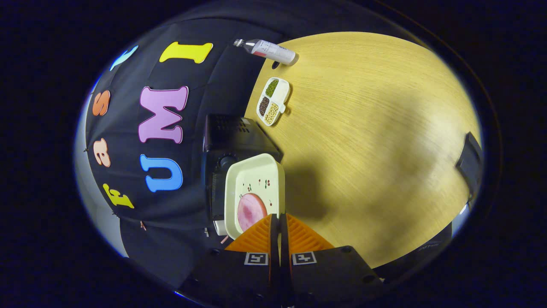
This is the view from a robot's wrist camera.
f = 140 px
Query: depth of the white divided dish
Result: around 0.384 m
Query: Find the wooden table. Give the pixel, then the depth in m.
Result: (367, 141), 0.184 m
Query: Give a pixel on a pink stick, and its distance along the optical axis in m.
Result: not found
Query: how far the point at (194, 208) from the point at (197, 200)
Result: around 0.086 m
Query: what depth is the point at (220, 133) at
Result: around 0.305 m
